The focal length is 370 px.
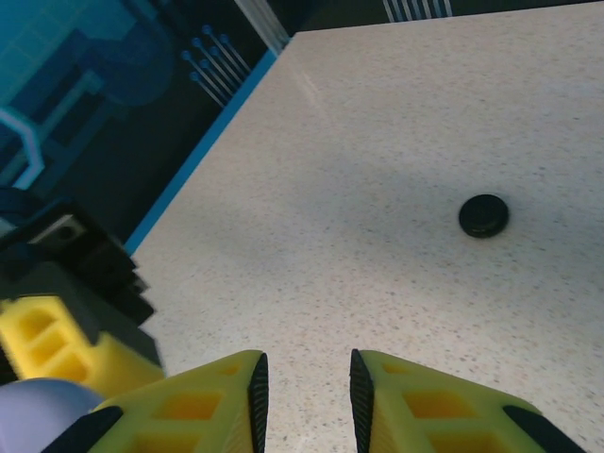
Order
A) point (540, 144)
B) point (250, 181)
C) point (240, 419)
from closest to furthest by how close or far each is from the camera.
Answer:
point (240, 419), point (540, 144), point (250, 181)

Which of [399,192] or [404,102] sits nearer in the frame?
[399,192]

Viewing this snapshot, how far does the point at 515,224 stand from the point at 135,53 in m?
0.718

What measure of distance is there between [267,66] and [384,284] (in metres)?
0.654

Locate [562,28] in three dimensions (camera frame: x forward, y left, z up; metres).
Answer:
(0.465, -0.329, 0.256)

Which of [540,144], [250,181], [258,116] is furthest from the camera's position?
[258,116]

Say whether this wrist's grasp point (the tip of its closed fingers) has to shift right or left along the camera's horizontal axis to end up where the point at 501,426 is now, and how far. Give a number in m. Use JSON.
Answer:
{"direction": "right", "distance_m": 0.029}

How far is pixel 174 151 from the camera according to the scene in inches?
32.02

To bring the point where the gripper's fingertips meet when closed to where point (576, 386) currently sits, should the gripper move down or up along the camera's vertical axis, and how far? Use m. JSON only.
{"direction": "down", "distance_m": 0.089}

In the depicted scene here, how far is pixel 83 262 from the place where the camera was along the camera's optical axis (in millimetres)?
158

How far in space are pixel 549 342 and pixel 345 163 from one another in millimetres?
339

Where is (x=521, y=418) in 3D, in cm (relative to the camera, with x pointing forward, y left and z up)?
(5.7, -3.4, -3.0)

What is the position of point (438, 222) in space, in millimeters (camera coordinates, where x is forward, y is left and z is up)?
(422, -154, 9)

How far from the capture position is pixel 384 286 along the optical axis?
41.7 centimetres

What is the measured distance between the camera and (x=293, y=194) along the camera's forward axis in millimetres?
573

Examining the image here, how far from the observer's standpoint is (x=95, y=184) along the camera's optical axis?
72.5 cm

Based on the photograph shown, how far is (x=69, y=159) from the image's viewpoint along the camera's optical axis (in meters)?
0.684

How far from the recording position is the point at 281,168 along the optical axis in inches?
24.46

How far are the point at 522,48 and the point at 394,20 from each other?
0.851 ft

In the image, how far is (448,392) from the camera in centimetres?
6.7

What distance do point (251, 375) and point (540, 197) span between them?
39.9 centimetres

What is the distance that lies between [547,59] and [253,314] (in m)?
0.494

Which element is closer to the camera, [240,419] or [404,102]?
[240,419]

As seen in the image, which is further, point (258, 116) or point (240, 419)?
point (258, 116)

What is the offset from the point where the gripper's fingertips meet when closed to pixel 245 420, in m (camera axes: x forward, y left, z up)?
(-0.027, 0.012, 0.000)

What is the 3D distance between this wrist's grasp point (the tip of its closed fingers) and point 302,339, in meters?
0.358

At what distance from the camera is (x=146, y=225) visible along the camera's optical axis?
2.578 ft
